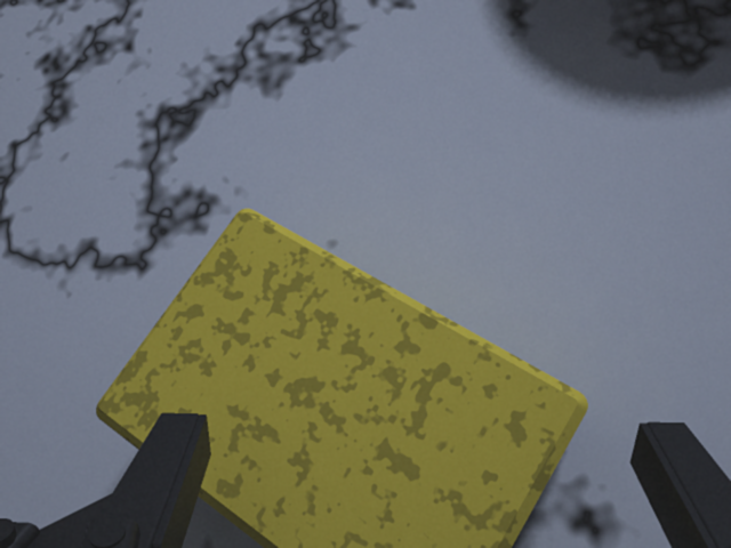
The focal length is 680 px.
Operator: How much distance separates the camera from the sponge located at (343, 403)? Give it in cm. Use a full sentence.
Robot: From where the picture was taken, the sponge located at (343, 403) is about 13.1cm away.
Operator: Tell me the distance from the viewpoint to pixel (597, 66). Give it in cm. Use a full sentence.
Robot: From the lens, pixel (597, 66) is about 18.0cm away.
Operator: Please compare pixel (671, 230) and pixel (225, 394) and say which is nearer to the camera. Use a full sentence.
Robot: Of pixel (671, 230) and pixel (225, 394), nearest the camera position is pixel (225, 394).
